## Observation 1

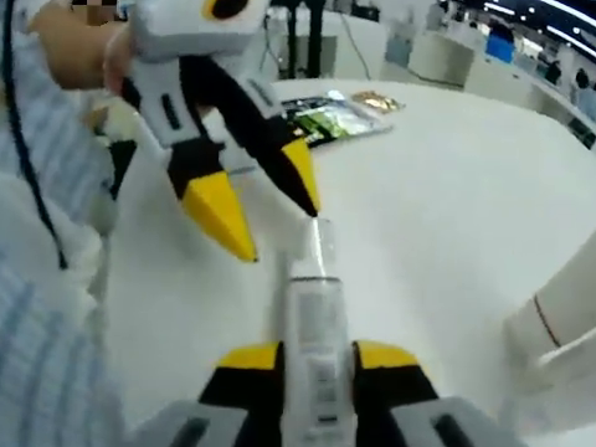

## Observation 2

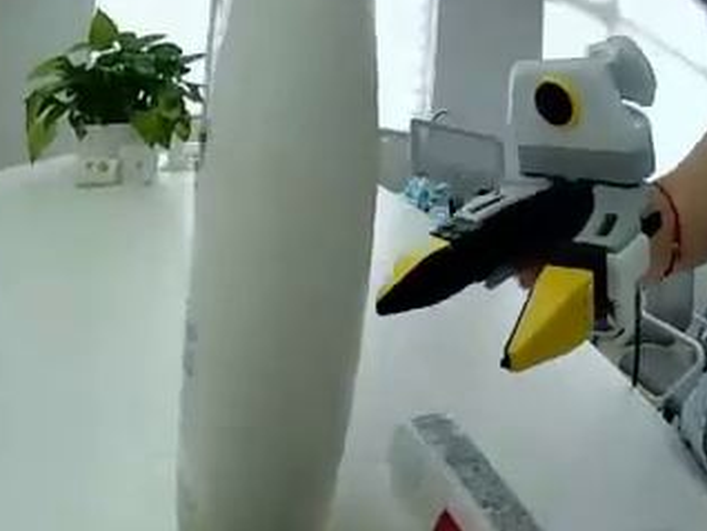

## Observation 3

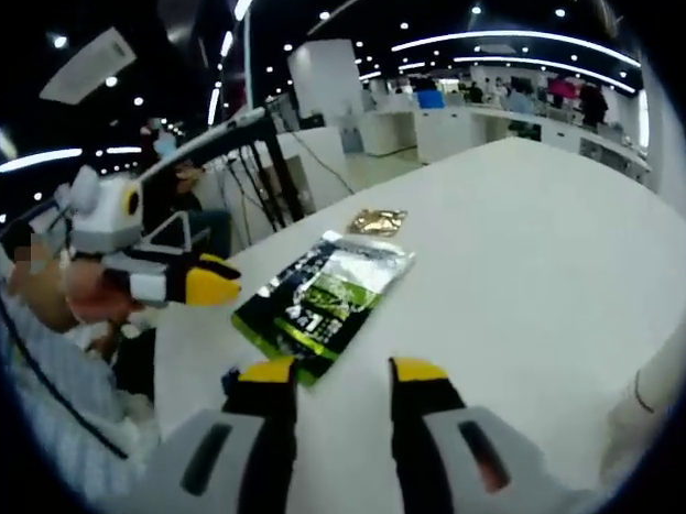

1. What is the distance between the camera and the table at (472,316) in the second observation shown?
The table at (472,316) in the second observation shown sits about 39.2 cm away.
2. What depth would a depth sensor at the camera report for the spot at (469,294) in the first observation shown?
Around 14.9 cm.
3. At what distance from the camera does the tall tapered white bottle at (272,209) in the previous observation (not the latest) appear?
Somewhere near 6.1 cm.
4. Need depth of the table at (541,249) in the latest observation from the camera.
Estimated at 19.5 cm.
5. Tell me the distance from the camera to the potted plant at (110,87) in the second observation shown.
Close to 80.0 cm.
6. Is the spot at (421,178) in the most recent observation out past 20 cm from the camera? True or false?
true
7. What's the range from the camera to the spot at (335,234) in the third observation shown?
Depth: 28.3 cm.
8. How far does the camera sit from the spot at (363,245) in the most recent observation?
Roughly 25.1 cm.
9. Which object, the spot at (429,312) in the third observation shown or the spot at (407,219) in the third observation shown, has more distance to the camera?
The spot at (407,219) in the third observation shown is the more distant one.
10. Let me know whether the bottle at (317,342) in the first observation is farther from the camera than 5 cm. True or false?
true
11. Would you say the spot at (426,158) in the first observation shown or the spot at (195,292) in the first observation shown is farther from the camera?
The spot at (426,158) in the first observation shown, by depth.
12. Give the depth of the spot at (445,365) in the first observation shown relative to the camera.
I'd estimate 11.9 cm.
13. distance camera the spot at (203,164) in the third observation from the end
That's 11.8 cm.
